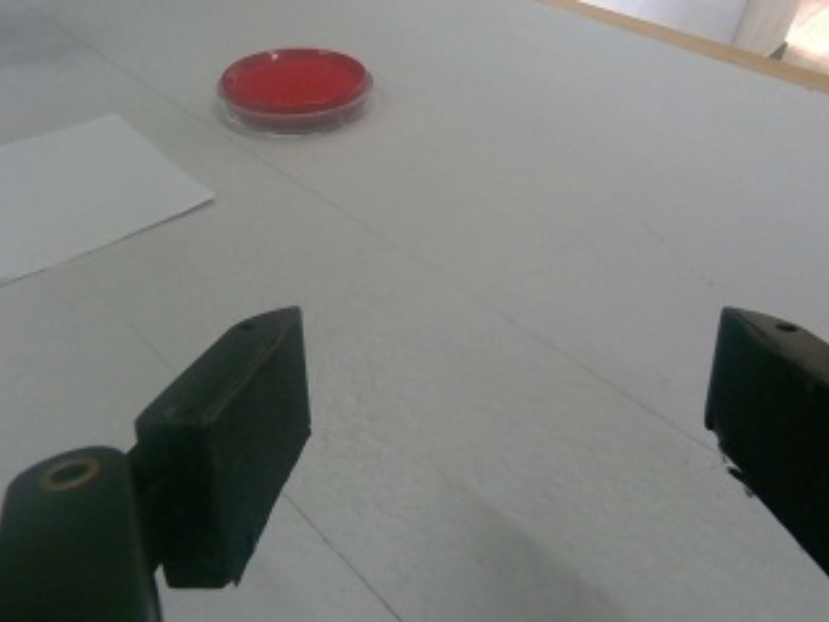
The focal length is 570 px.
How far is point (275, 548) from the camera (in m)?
0.137
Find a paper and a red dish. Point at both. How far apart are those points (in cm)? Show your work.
Paper: pixel (16, 206), depth ≈ 22.9 cm
Red dish: pixel (296, 89), depth ≈ 29.1 cm
Difference in the image plane ≈ 12.1 cm
Depth difference = 29.1 - 22.9 = 6.2 cm
Total distance = √(difference in the image plane² + depth difference²) = √(12.1² + 6.2²) = 13.6 cm
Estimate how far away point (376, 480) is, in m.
0.151
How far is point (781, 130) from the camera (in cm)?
30.8
